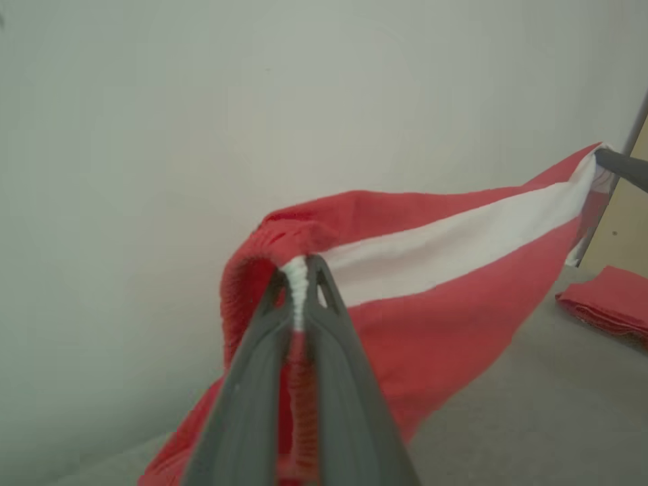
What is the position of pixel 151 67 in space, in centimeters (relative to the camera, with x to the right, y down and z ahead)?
(-12.9, -13.2, 23.5)

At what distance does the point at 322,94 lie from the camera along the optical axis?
1.095 ft

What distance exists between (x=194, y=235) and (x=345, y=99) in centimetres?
21.1

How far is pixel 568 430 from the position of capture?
26.2cm

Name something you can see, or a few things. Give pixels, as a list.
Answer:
- garment [437,296]

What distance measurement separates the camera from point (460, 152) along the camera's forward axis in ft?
1.688

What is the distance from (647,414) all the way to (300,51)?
17.86 inches

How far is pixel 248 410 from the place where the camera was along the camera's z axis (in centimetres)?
5.8

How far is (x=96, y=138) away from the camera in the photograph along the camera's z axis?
22.8cm

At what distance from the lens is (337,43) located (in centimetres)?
32.3

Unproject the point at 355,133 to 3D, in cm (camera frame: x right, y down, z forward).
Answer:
(3.4, -12.3, 37.6)

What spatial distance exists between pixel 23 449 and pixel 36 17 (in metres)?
0.362

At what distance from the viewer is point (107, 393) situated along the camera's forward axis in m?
0.297

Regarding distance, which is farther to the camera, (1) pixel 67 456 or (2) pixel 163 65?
(1) pixel 67 456

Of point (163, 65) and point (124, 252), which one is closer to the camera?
point (163, 65)

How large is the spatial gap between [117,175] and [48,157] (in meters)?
0.045

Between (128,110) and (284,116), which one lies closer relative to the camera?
(128,110)

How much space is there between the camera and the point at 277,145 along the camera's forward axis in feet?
1.056
